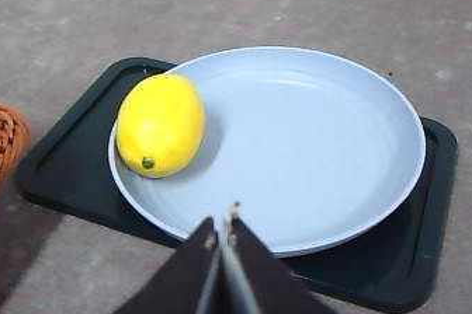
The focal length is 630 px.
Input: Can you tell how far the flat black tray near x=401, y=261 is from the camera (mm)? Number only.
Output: 355
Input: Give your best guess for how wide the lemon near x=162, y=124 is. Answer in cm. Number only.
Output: 5.4
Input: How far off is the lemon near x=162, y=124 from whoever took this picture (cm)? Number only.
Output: 37.7
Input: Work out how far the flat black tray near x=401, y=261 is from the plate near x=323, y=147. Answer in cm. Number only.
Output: 9.4
